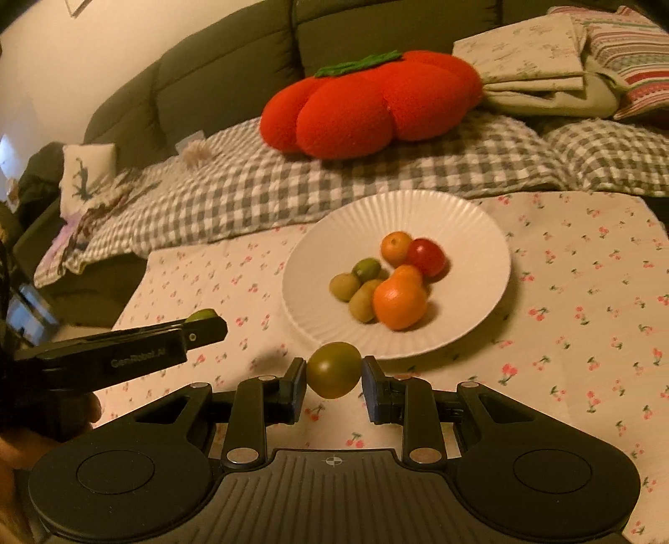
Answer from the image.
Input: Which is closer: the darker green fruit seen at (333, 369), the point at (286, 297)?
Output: The darker green fruit seen at (333, 369).
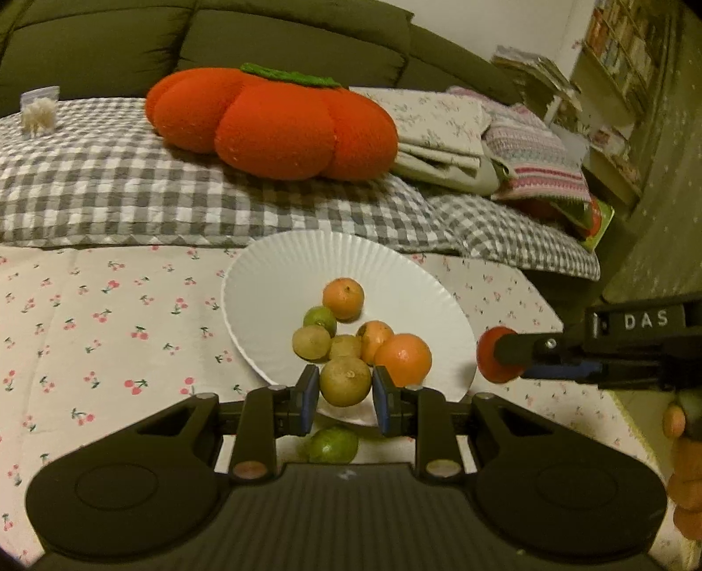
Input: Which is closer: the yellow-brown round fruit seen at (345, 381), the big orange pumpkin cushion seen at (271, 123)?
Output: The yellow-brown round fruit.
